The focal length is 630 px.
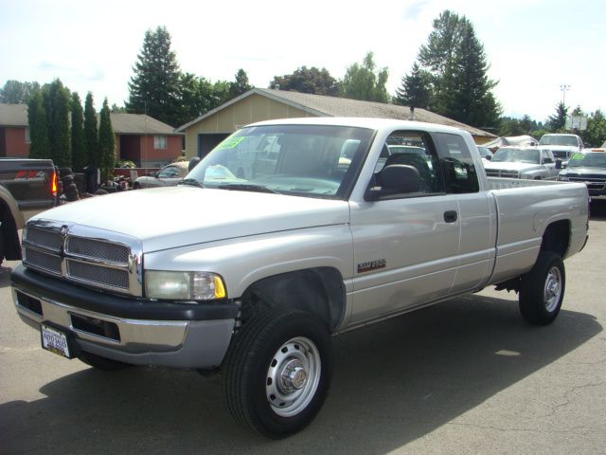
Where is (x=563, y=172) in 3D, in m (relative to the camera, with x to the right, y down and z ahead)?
(7.88, -1.65, 19.16)

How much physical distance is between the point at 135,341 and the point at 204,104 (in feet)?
254

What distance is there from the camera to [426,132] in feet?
17.4

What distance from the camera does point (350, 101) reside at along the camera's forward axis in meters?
36.1

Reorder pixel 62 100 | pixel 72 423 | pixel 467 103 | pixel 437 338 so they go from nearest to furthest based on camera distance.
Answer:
pixel 72 423 < pixel 437 338 < pixel 62 100 < pixel 467 103

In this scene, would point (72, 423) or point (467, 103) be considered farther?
point (467, 103)

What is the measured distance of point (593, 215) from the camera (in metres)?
19.2

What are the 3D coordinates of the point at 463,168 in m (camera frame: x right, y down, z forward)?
(1.39, -0.51, 5.51)

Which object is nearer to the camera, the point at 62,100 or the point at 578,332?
the point at 578,332

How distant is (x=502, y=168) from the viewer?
19109mm

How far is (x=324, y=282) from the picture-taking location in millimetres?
4250

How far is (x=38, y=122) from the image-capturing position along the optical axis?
32156mm

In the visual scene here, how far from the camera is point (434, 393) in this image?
187 inches

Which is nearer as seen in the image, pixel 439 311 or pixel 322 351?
pixel 322 351

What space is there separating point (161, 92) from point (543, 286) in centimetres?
7533

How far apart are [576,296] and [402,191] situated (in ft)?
15.5

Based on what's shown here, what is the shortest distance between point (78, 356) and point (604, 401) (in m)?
3.71

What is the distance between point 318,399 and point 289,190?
145 cm

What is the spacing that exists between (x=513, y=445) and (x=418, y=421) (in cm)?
62

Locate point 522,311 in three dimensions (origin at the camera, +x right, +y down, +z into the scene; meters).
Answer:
(2.27, 0.87, 6.56)

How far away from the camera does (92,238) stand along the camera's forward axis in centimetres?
363

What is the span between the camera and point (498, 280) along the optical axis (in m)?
5.95

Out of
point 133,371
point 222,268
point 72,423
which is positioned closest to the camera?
point 222,268
